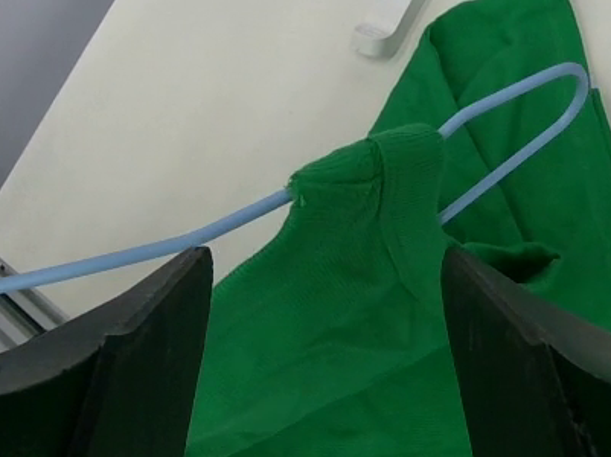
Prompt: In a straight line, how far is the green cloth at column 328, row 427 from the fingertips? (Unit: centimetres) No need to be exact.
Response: 26 cm

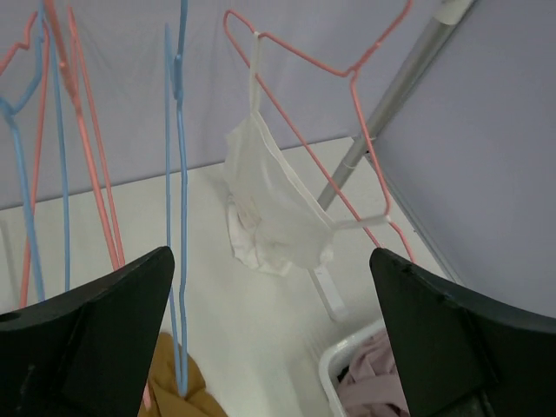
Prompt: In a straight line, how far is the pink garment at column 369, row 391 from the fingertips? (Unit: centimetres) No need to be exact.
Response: 43 cm

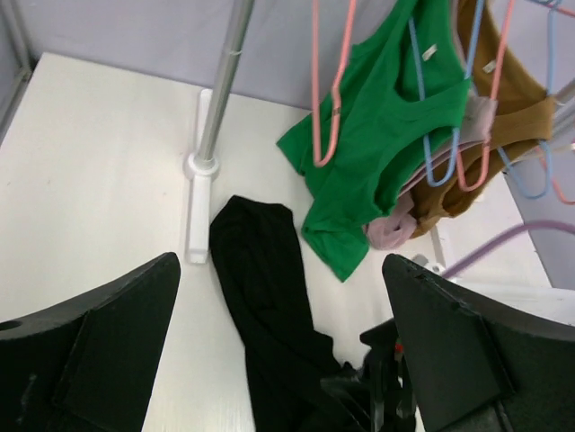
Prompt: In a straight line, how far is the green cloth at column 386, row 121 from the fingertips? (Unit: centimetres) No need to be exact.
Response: 41 cm

